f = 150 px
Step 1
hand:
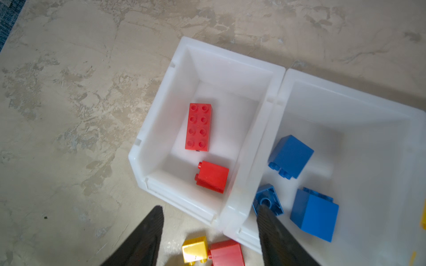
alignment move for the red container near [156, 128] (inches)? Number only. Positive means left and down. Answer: (+2.3, -0.5)
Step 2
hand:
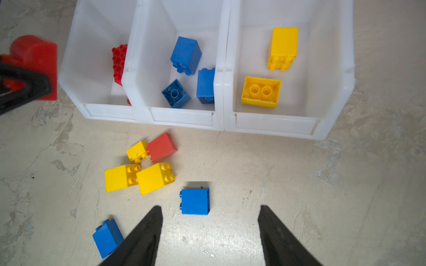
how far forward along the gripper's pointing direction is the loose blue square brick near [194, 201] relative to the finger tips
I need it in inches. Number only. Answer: 3.4
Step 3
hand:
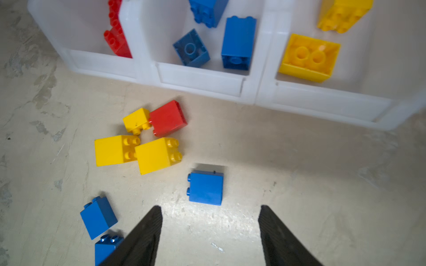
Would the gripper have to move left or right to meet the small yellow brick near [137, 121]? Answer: left
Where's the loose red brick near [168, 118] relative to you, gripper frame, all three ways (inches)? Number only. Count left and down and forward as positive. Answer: (+2.0, -0.6, +4.4)
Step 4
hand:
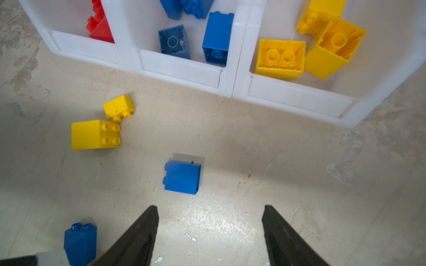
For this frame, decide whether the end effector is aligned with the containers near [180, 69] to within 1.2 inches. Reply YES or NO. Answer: NO
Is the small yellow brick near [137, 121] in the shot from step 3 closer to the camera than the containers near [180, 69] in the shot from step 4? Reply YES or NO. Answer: NO
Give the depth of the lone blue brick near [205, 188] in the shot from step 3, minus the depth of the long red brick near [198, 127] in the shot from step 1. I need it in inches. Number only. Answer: -1.5
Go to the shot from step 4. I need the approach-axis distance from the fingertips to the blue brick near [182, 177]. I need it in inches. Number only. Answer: 2.9
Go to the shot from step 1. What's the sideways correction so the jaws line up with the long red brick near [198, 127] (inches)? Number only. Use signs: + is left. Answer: +0.6
